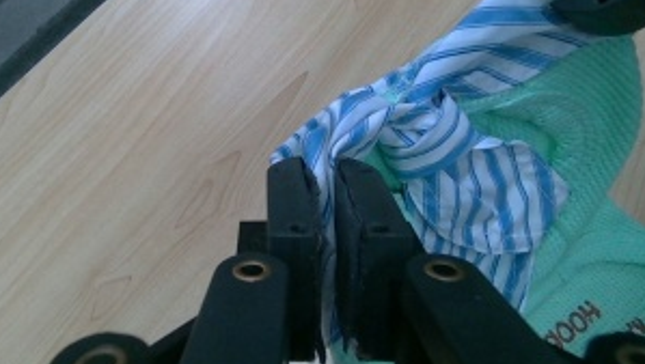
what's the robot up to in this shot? It looks like a gripper is picking up or handling some cloth on a wood-look surface.
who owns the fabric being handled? can't tell from the photo
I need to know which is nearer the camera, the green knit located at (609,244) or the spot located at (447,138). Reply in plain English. The spot located at (447,138), by the look of it.
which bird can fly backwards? the hummingbird
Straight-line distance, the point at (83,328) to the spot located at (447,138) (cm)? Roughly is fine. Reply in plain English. They're about 23cm apart.
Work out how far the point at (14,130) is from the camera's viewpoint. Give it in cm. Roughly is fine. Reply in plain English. Approximately 31cm.
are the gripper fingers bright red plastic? no, they're black
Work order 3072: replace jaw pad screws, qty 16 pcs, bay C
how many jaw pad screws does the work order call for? 16 pcs
